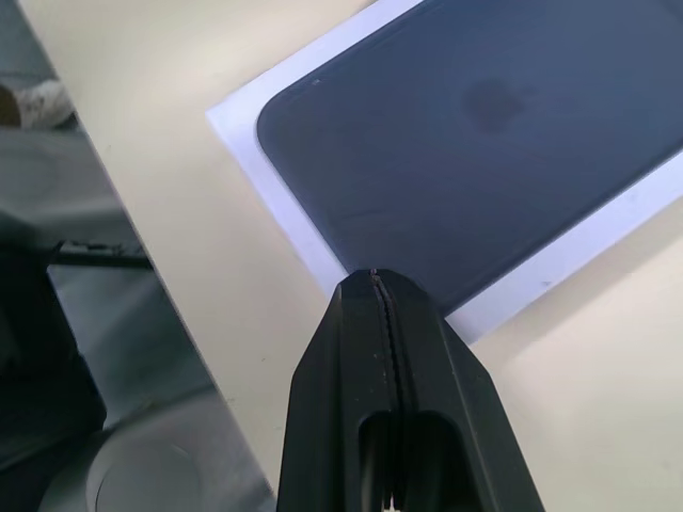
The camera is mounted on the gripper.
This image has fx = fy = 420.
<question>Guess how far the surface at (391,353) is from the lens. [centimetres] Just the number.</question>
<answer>7</answer>
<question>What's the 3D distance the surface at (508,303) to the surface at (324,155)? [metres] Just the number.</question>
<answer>0.06</answer>
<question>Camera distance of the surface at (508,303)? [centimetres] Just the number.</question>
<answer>10</answer>
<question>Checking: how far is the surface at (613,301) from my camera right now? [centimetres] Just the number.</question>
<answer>11</answer>
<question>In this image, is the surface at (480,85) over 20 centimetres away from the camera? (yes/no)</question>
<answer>No</answer>
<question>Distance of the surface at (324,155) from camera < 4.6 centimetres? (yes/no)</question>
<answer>No</answer>
